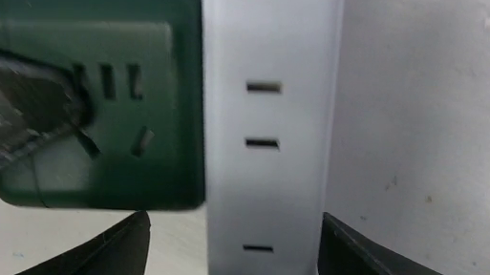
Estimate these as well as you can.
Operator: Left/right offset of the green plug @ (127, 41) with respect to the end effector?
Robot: 2.2 cm left
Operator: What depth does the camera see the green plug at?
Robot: 8.4 cm
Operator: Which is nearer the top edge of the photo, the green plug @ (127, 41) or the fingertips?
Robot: the green plug @ (127, 41)
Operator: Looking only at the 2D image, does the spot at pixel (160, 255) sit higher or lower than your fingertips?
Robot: lower
